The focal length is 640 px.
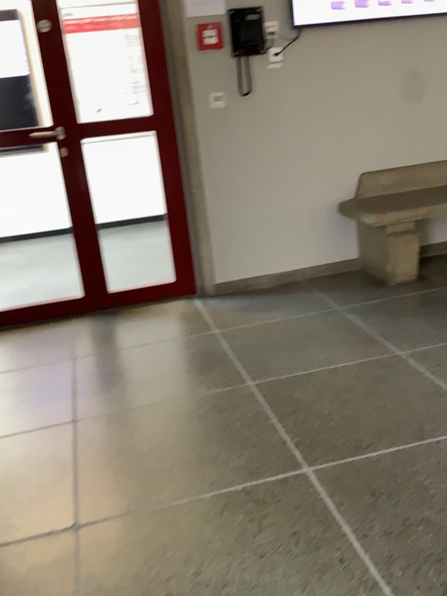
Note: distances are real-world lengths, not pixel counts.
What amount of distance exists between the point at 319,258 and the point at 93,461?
2.25 m

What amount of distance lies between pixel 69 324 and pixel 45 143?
102 cm

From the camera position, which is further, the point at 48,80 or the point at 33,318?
the point at 33,318

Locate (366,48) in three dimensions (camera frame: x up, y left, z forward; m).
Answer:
(1.49, -0.86, 3.73)

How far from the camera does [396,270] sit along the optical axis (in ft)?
12.0

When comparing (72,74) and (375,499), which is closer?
(375,499)

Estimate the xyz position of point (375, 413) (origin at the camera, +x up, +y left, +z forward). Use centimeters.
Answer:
(-42, -56, 234)

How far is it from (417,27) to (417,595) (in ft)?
10.9

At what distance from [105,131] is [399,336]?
77.4 inches

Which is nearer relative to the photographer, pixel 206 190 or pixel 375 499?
pixel 375 499

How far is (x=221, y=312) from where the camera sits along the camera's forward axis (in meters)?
3.61

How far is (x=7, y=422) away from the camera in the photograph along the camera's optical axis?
2.59m

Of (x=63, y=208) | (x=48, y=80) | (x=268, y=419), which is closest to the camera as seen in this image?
(x=268, y=419)

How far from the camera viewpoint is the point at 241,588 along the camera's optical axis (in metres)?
1.60

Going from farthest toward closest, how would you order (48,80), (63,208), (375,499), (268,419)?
(63,208), (48,80), (268,419), (375,499)

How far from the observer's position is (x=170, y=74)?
3.57 meters

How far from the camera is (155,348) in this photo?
10.4ft

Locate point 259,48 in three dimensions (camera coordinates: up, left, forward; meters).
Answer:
(1.43, -0.21, 3.57)

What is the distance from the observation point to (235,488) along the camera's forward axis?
2.00 m

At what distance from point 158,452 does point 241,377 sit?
0.61 meters

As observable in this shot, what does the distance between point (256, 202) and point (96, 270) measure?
105 centimetres

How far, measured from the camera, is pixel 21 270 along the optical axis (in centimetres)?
375

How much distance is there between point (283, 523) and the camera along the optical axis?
71.5 inches
